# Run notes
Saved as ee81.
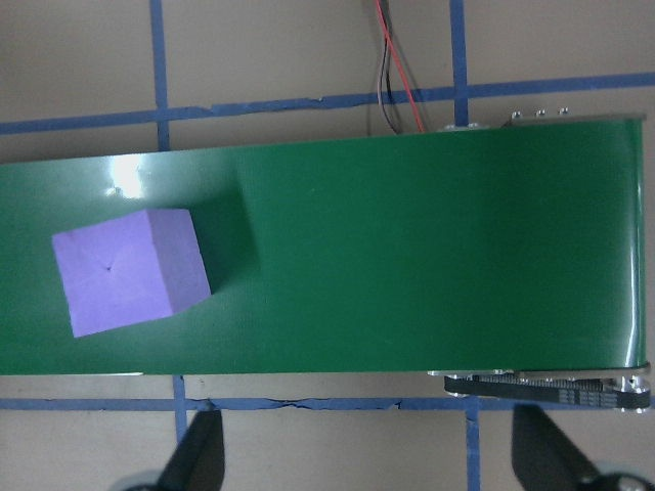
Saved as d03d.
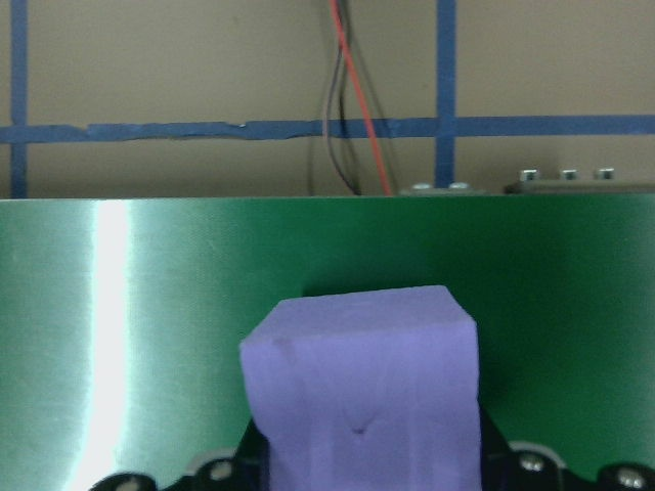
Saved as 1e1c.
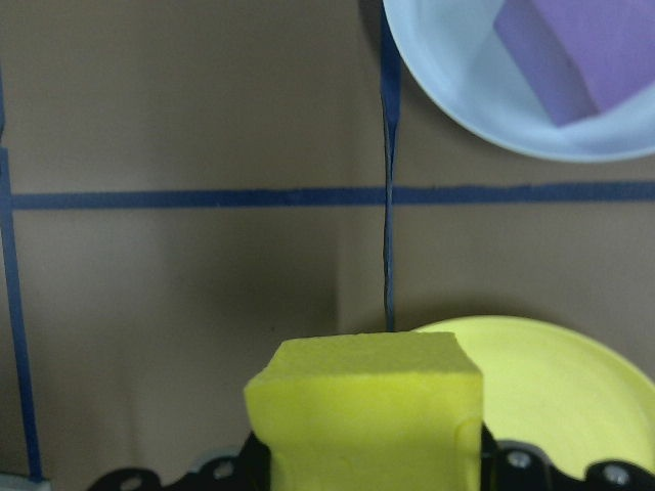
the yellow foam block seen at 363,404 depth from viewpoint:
13.1 cm
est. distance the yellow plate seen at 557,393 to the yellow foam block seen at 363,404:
15.9 cm
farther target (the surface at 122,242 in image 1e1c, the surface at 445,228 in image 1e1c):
the surface at 122,242 in image 1e1c
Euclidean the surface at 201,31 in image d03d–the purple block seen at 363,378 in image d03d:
21.7 cm
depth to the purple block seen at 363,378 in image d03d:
12.8 cm
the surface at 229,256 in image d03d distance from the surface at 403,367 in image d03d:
9.2 cm
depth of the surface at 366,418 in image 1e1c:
13.0 cm
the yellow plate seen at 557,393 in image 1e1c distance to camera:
24.4 cm
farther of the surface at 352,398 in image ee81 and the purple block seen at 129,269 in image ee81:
the surface at 352,398 in image ee81
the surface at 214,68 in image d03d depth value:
25.9 cm
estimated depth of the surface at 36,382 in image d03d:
19.5 cm
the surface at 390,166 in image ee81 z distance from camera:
29.6 cm
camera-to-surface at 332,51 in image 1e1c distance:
24.6 cm
